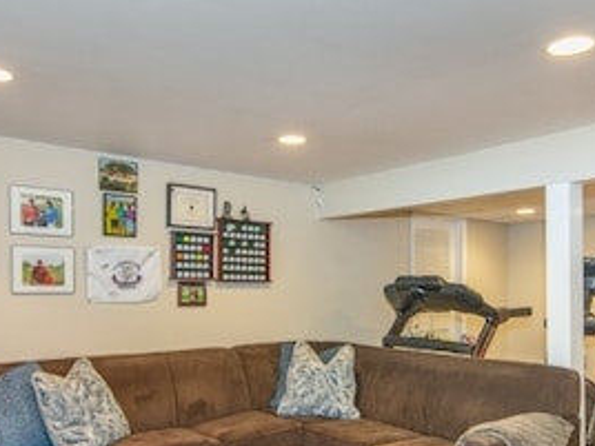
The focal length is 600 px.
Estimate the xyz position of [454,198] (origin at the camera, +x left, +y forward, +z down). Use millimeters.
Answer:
(-1037, 4048, -139)

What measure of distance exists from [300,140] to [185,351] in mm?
1599

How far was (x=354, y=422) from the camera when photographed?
3750 millimetres

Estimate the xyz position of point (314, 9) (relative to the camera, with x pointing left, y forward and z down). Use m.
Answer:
(-0.05, 1.97, -0.65)

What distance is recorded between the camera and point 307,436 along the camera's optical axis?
11.8ft

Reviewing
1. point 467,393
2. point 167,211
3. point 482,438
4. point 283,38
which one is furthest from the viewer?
point 167,211

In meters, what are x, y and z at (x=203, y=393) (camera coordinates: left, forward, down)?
(0.62, 3.82, 1.14)

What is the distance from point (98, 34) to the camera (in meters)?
2.15

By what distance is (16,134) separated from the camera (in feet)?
11.5

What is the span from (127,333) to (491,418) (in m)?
2.38

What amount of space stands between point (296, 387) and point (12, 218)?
208 centimetres

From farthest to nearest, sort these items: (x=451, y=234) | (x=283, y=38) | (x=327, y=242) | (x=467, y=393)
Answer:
(x=451, y=234), (x=327, y=242), (x=467, y=393), (x=283, y=38)

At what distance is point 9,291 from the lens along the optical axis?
11.5 ft

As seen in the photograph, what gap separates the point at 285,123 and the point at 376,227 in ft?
8.31

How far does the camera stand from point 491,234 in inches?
276

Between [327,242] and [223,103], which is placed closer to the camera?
[223,103]

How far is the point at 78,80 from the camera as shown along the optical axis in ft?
8.56

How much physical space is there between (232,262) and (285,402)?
1147 millimetres

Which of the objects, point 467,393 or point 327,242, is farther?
point 327,242

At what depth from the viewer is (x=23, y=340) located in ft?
11.6

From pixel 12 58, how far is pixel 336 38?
124cm

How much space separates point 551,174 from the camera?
137 inches

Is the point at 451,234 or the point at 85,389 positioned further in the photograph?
the point at 451,234
